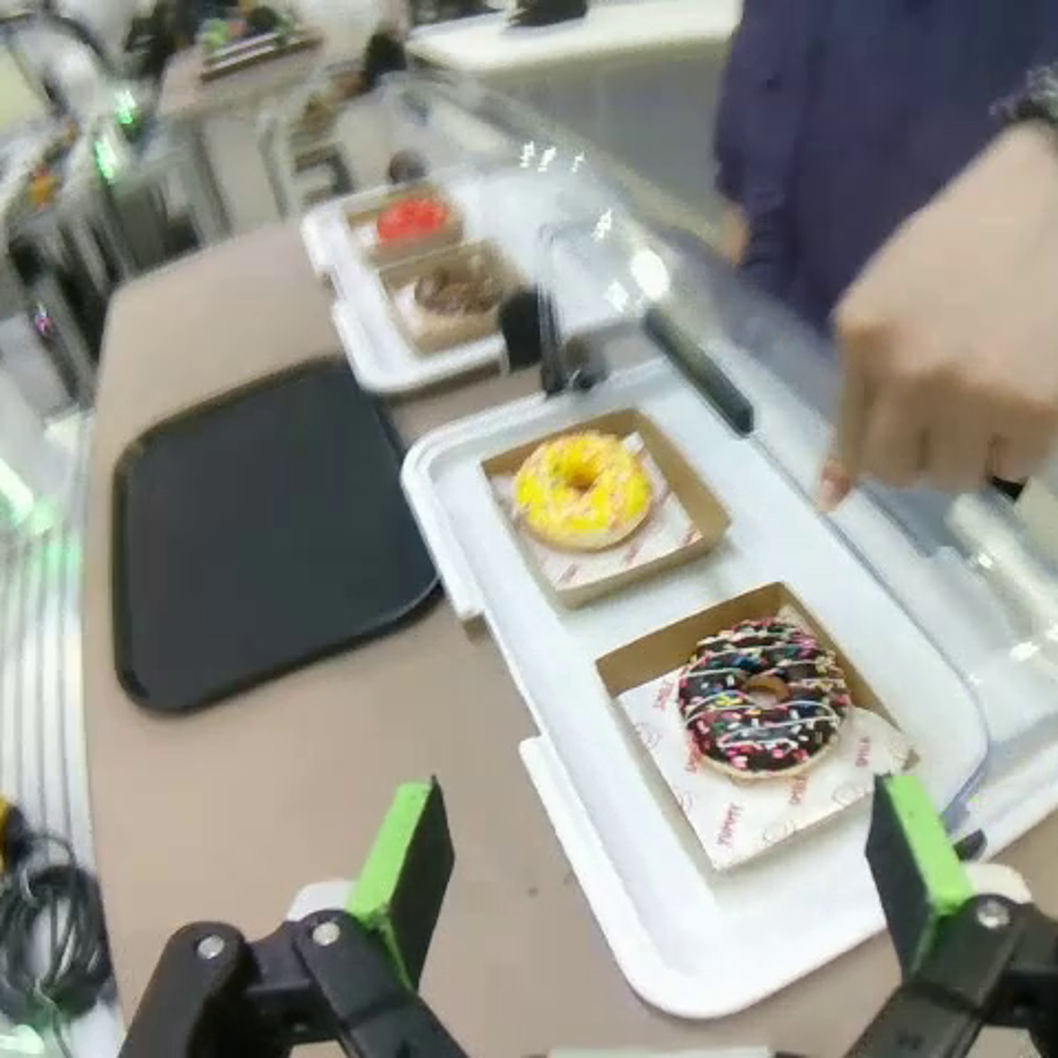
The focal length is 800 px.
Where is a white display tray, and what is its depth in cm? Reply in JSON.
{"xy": [706, 942], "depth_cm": 35.0}
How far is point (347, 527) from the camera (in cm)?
56.9
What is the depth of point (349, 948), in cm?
9.0
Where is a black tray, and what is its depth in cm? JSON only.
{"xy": [270, 552], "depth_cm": 56.6}
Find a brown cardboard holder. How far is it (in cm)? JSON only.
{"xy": [702, 505], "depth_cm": 50.4}
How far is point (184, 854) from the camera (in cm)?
41.6
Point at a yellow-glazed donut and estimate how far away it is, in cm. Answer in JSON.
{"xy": [585, 486], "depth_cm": 53.5}
